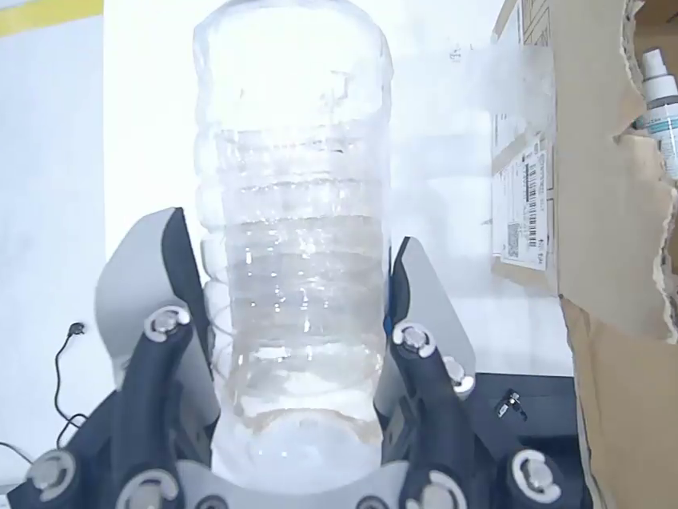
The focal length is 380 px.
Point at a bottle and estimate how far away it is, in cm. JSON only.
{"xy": [294, 66], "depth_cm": 9.5}
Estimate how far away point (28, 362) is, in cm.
118.8
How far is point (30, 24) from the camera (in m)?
1.219
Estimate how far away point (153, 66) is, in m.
0.445
